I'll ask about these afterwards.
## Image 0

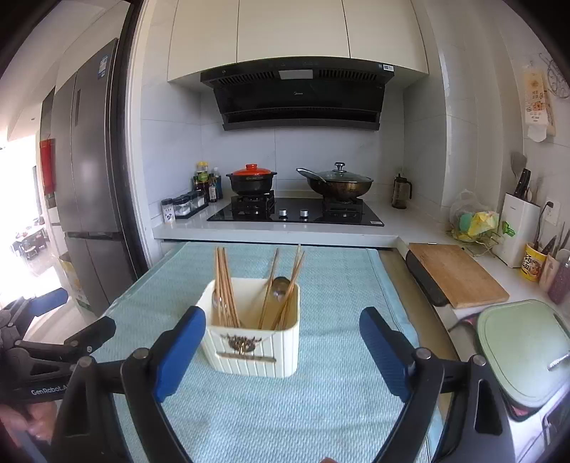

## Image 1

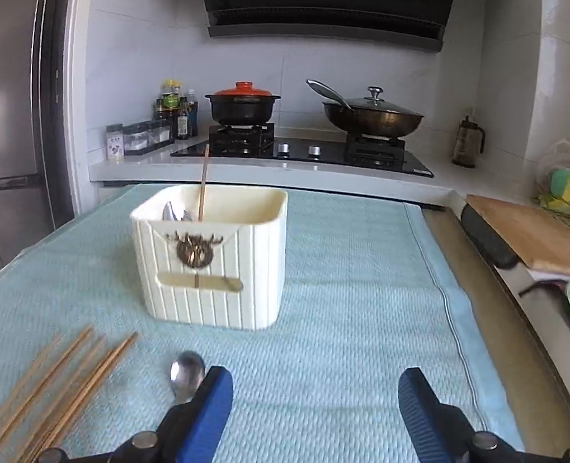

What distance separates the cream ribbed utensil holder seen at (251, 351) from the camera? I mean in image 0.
Roughly 29.2 centimetres.

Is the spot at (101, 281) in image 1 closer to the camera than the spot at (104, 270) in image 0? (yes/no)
Yes.

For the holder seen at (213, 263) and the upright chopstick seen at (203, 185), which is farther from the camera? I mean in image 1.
The upright chopstick.

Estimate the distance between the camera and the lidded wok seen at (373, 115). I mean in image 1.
Roughly 92.0 centimetres.

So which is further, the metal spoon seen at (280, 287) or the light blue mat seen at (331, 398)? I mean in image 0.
The metal spoon.

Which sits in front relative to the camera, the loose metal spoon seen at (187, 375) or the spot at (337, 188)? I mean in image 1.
The loose metal spoon seen at (187, 375).

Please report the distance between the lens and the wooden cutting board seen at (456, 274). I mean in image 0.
Roughly 43.2 centimetres.

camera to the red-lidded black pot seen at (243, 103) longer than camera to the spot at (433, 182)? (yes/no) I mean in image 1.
Yes.

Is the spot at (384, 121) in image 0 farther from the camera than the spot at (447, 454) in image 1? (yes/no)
Yes.

